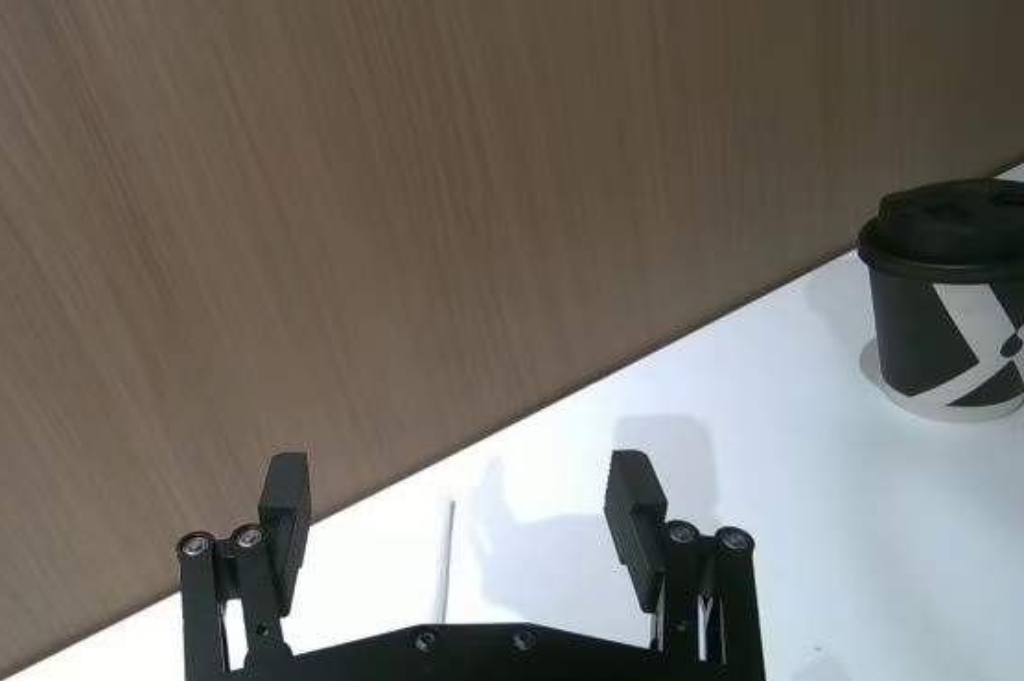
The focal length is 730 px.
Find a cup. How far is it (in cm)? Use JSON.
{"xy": [943, 242], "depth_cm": 33.1}
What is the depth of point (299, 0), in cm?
34.5
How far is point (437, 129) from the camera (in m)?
0.40
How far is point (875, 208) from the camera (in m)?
0.58
